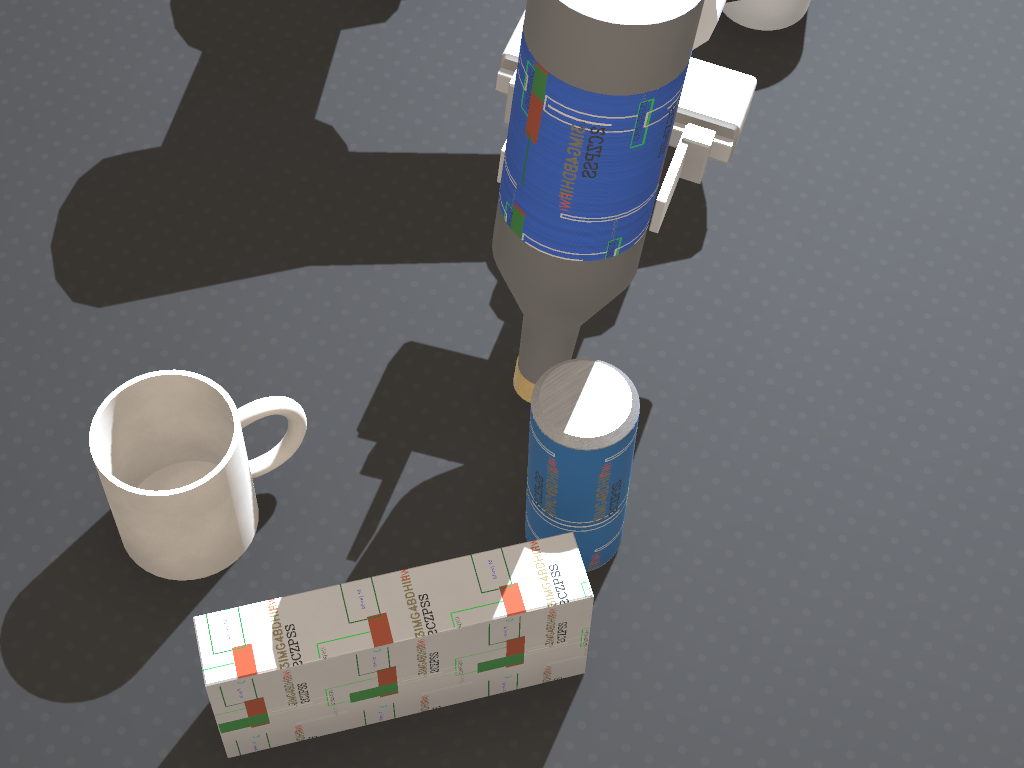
depth at the can at 581,456: 33 inches
estimated depth of the box at 396,643: 32 inches
spatial distance the box at 396,643 to point 138,433: 8 inches
